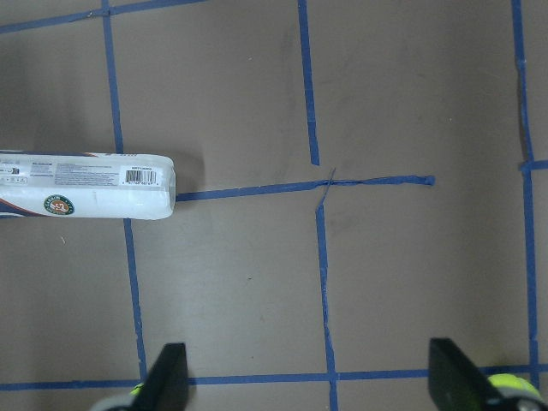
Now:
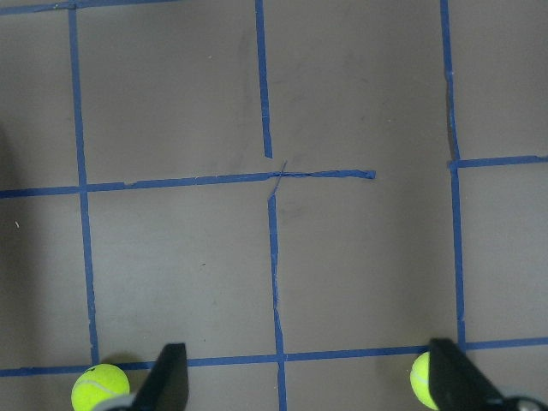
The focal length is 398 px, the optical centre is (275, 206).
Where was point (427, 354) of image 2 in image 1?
[495, 376]
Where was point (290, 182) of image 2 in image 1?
[340, 191]
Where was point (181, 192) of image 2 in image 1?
[223, 204]
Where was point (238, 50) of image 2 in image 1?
[280, 50]
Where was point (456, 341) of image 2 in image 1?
[527, 361]
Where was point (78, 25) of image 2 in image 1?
[113, 32]
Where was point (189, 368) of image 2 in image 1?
[236, 384]
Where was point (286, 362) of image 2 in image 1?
[338, 381]
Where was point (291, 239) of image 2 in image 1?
[342, 252]
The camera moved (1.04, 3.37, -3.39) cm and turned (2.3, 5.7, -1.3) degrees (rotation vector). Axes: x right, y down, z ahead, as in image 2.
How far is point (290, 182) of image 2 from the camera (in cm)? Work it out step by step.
Same point in image 1: (340, 191)
Lens distortion: small
Corrected for the turn = (340, 191) rotated by (-2.3, -5.7, 1.3) degrees = (300, 208)
Shift in y = 208 - 182 = 26 px
Pixels from centre = 208 - 206 = 2 px
Depth = (focal length * move down - pixels from centre * move ahead) / shift = (398 * 3.37 - 2 * (-3.39)) / 26 = (1341.26 - (-6.78)) / 26 = 1348.04 / 26 = 51.8 cm
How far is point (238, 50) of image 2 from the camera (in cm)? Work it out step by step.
Same point in image 1: (280, 50)
Lens distortion: small
Corrected for the turn = (280, 50) rotated by (-2.3, -5.7, 1.3) degrees = (244, 67)
Shift in y = 67 - 50 = 17 px
Pixels from centre = 67 - 206 = -139 px
Depth = (focal length * move down - pixels from centre * move ahead) / shift = (398 * 3.37 - (-139) * (-3.39)) / 17 = (1341.26 - 471.21) / 17 = 870.05 / 17 = 51.2 cm
